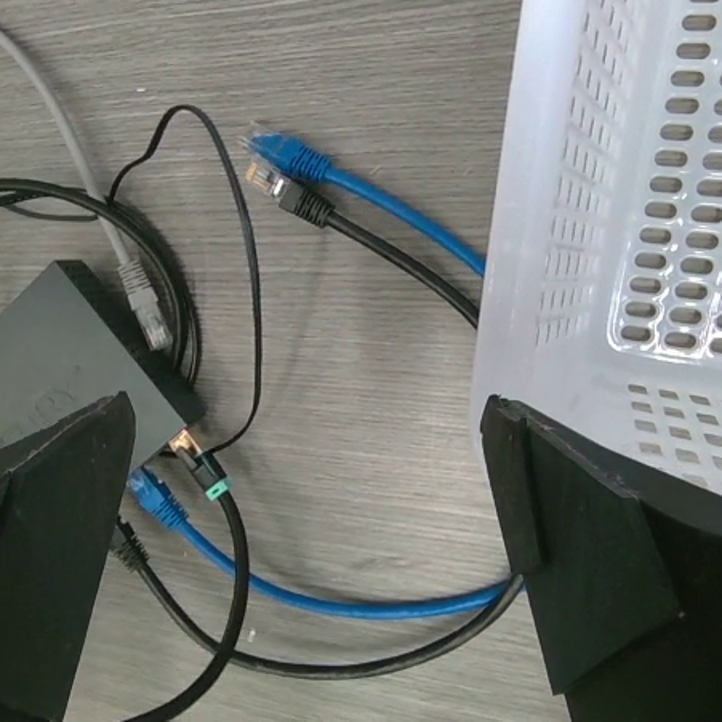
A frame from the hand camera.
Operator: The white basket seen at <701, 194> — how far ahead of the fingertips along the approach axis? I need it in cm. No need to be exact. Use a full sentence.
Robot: Along where the gripper points, the separation between its tips and the white basket seen at <701, 194> is 11 centimetres.
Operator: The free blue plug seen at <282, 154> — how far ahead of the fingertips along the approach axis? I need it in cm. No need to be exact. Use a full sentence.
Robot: Along where the gripper points, the separation between its tips and the free blue plug seen at <282, 154> is 15 centimetres.
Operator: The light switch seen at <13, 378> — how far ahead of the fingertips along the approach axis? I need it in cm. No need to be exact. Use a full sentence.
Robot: Along where the gripper points, the separation between its tips and the light switch seen at <13, 378> is 10 centimetres.
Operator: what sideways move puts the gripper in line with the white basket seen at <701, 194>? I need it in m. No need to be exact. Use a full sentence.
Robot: Compared with the fingertips, the white basket seen at <701, 194> sits off to the side by 0.15 metres right.
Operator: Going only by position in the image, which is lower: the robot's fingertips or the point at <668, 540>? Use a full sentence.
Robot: The point at <668, 540> is lower in the image.
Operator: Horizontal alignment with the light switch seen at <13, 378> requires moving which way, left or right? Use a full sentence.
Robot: To center on the light switch seen at <13, 378>, the arm must translate left.
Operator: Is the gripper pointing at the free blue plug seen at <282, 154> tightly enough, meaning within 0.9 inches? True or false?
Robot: False.
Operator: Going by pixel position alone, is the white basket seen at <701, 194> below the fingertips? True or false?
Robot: False.
